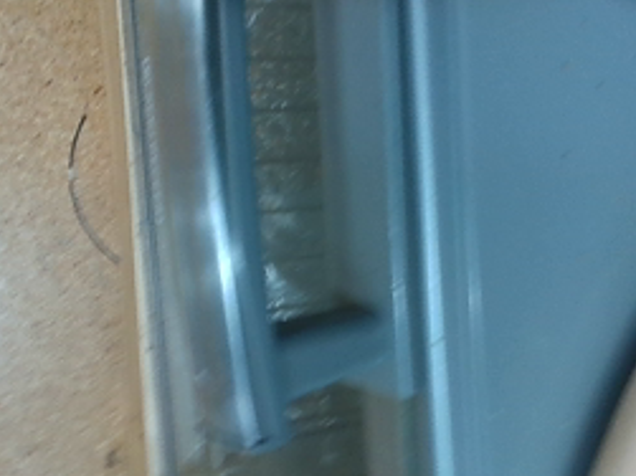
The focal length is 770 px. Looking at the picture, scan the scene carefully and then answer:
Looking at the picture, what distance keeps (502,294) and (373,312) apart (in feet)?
0.099

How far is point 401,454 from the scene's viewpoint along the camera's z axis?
190 mm

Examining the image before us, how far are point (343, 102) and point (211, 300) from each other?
0.201 feet

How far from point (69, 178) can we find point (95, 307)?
6.5 centimetres

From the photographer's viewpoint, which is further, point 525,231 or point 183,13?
point 525,231

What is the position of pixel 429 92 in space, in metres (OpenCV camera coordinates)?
(0.025, -0.032, 0.172)

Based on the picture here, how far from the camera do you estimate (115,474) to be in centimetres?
40.0

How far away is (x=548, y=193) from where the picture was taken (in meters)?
0.182

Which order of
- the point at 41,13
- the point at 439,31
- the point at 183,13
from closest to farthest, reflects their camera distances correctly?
the point at 183,13
the point at 439,31
the point at 41,13

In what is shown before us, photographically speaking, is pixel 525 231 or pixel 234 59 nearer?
pixel 234 59

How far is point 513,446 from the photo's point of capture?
18.4 centimetres

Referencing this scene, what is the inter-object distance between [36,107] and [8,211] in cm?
5.1

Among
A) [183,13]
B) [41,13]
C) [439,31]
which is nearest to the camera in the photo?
[183,13]

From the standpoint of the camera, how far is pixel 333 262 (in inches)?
7.54

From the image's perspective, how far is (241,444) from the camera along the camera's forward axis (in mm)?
153

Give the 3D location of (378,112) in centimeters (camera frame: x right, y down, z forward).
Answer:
(1.4, -2.9, 17.8)

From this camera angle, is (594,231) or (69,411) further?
(69,411)

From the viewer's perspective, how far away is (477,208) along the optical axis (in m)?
0.176

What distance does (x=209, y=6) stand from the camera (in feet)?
0.458

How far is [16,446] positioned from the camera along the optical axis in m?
0.382

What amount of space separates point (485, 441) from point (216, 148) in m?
0.094

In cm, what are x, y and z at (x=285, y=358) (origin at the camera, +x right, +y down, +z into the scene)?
(-0.7, 2.4, 15.8)

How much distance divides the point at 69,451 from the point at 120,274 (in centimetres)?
9.2
